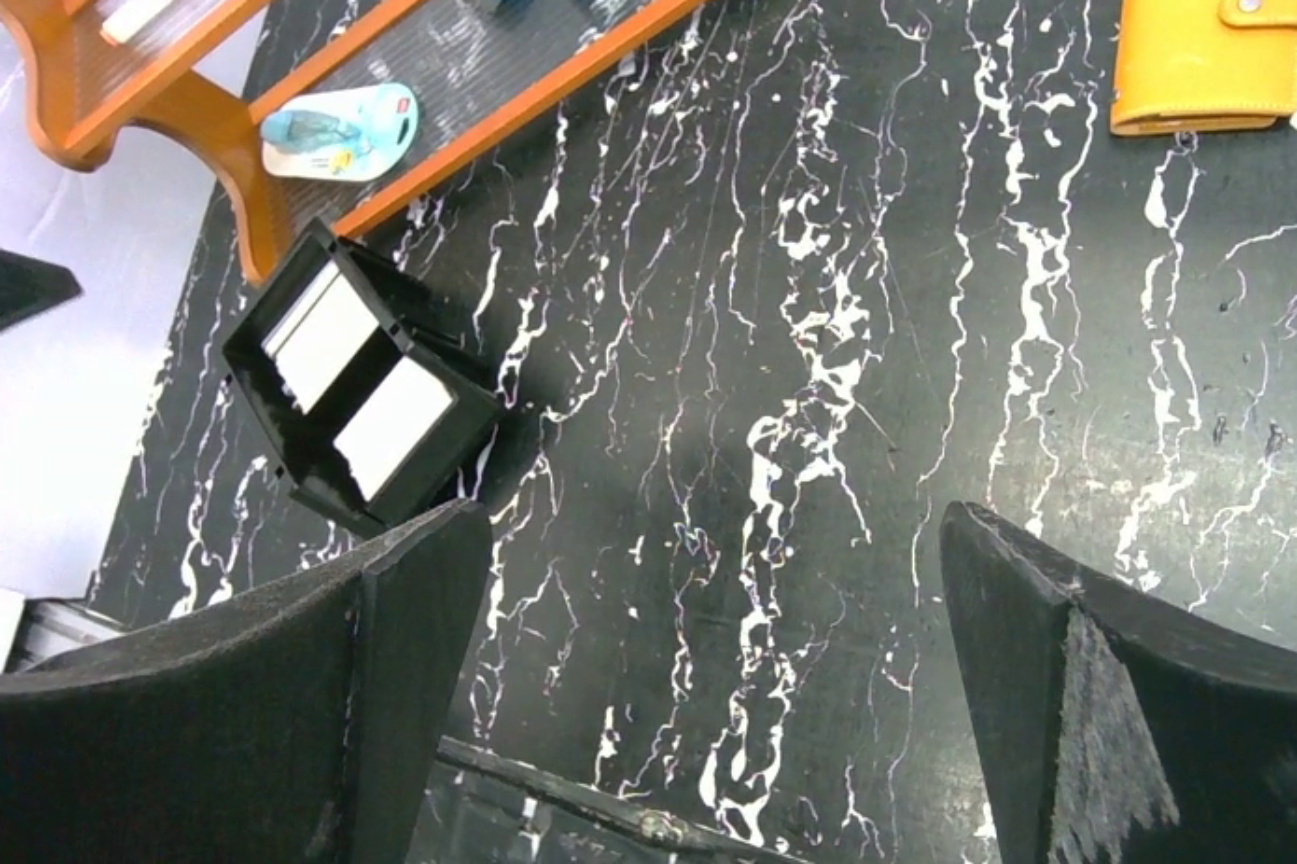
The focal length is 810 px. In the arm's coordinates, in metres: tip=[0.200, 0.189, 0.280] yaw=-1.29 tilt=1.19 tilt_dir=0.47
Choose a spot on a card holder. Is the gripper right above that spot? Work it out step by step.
Card holder: pixel (1210, 53)
Spot straight below the gripper: (970, 598)
Error right in the image ≈ 0.135 m
Error up in the image ≈ 0.244 m
Image right, in the arm's axes = (cos(yaw), sin(yaw)) = (cos(-1.29), sin(-1.29)) = (0.277, -0.961)
Image up, in the arm's axes = (-sin(yaw), cos(yaw)) = (0.961, 0.277)
Move = error right × image right + error up × image up = 0.135 × (0.277, -0.961) + 0.244 × (0.961, 0.277) = (0.272, -0.062) m
New position = tip + move = (0.200, 0.189) + (0.272, -0.062) = (0.472, 0.127) m
Distance to move = √(0.272² + (-0.062)²) = 0.279 m
Lined up (within 0.02 m)? 0.279 ≥ 0.02, so no
